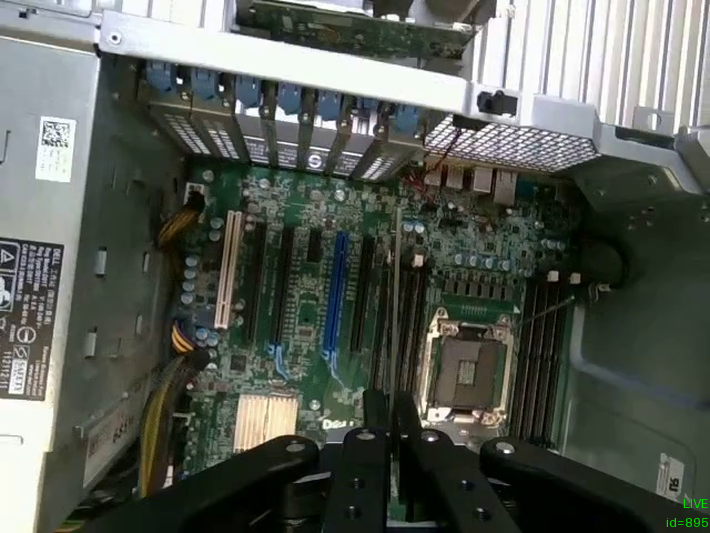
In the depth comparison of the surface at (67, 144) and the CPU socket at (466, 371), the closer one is the surface at (67, 144).
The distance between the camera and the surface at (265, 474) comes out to 89 millimeters.
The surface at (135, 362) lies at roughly 269 millimeters from the camera.
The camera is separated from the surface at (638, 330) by 307 millimeters.
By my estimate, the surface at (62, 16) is 173 millimeters from the camera.
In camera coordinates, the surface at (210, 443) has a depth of 329 millimeters.
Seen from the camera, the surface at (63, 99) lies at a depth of 176 millimeters.
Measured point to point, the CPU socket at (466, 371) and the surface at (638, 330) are 128 millimeters apart.
